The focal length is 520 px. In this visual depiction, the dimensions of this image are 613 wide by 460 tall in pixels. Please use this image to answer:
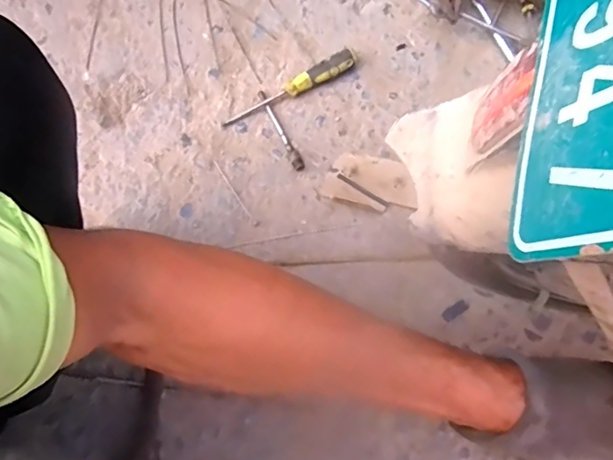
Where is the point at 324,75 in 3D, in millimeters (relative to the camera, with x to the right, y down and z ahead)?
(24, -204, 684)

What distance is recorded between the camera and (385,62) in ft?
2.350

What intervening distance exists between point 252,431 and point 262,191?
0.292m

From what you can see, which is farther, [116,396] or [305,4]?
[305,4]

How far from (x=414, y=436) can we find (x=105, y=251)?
0.443m

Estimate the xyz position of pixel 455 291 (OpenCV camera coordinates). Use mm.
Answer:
(182, 75, 633)

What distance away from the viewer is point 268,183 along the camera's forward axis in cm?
67.4

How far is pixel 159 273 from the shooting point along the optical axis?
293 millimetres

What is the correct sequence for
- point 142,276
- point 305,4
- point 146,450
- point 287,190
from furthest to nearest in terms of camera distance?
1. point 305,4
2. point 287,190
3. point 146,450
4. point 142,276

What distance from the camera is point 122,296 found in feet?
0.924

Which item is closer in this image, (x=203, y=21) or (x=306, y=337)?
(x=306, y=337)

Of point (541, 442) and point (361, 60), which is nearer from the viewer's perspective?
point (541, 442)

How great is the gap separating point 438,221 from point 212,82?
1.675 ft

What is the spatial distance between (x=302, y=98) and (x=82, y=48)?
1.042ft

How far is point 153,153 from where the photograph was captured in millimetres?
679

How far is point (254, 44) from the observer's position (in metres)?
0.722

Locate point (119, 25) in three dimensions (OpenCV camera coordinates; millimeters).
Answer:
(-264, -289, 731)

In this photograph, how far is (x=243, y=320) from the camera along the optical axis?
0.301m

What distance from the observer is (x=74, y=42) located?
2.373 ft

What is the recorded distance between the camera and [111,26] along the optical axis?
2.395 feet

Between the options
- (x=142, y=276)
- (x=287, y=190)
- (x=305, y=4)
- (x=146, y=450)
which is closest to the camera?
(x=142, y=276)

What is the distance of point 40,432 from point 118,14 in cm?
55.8

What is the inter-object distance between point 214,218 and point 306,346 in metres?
0.386
